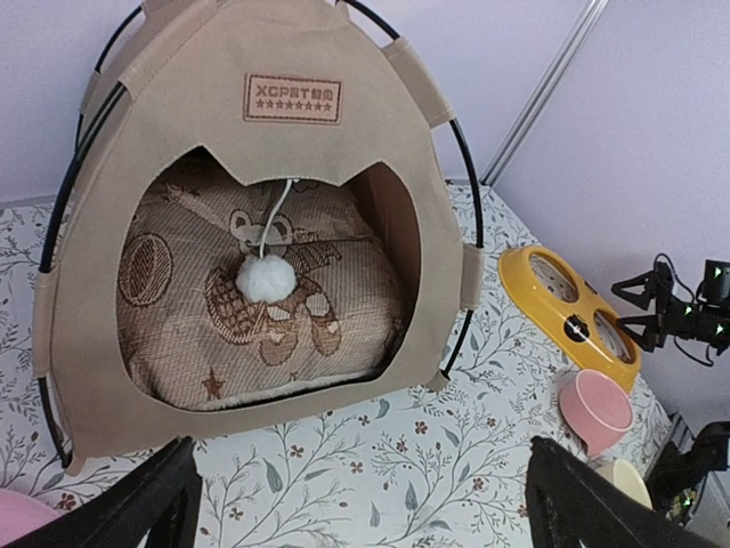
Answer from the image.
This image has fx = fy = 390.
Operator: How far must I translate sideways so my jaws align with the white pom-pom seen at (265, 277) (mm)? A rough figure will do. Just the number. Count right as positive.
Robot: -76
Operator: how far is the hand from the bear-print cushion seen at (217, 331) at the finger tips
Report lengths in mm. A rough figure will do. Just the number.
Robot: 218
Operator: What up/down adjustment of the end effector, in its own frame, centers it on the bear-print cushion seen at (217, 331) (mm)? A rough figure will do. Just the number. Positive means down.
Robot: 77
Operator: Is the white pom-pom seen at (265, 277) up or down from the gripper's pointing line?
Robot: down
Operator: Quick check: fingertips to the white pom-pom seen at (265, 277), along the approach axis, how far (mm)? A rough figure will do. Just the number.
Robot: 202
